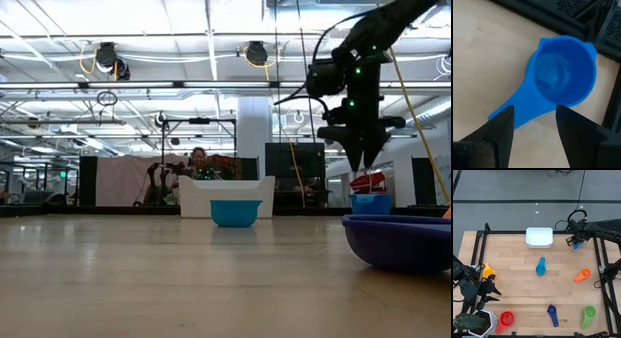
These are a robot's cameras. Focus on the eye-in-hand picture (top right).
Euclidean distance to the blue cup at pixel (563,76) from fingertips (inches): 4.0
